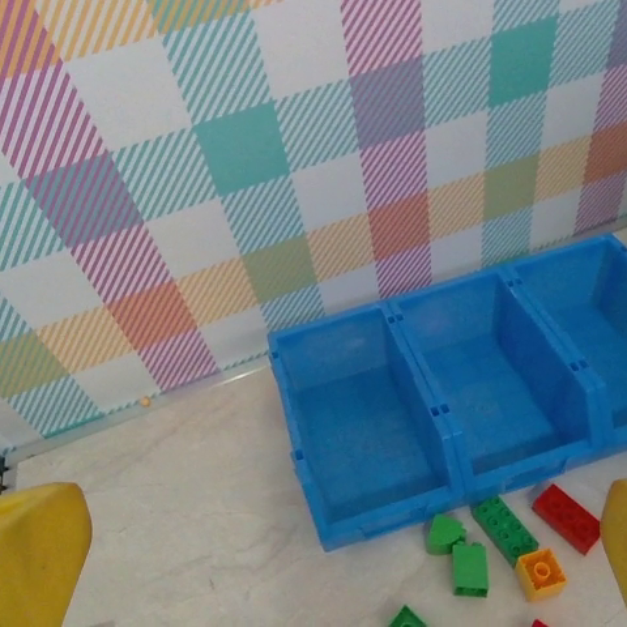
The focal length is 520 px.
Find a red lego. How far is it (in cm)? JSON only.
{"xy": [570, 519], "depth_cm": 51.0}
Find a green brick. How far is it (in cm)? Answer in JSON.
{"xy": [447, 532], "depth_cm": 51.3}
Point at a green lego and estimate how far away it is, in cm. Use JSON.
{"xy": [499, 523], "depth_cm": 52.2}
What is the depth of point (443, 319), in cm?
67.1
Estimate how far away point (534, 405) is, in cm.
62.2
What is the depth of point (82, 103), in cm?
47.6
